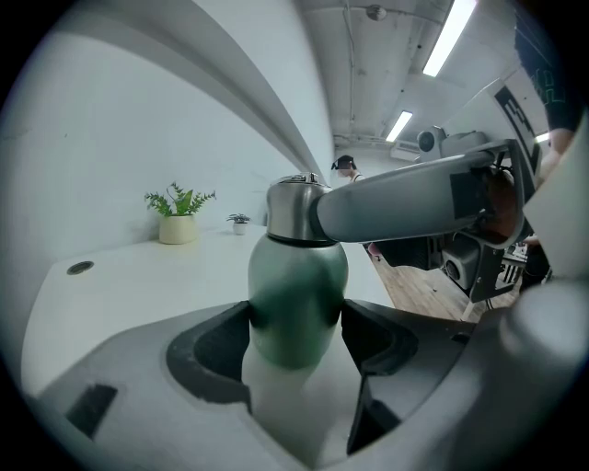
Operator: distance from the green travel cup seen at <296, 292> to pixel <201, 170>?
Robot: Around 0.607 m
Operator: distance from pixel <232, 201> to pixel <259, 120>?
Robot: Around 0.563 m
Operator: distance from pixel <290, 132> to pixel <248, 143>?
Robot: Around 0.458 m
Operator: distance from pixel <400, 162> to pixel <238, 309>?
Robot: Around 5.350 m
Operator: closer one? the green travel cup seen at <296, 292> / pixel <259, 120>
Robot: The green travel cup seen at <296, 292>
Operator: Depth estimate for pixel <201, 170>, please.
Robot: Around 0.459 m
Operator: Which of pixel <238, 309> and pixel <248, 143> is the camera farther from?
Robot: Pixel <248, 143>
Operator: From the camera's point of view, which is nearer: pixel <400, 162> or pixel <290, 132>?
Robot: Pixel <290, 132>
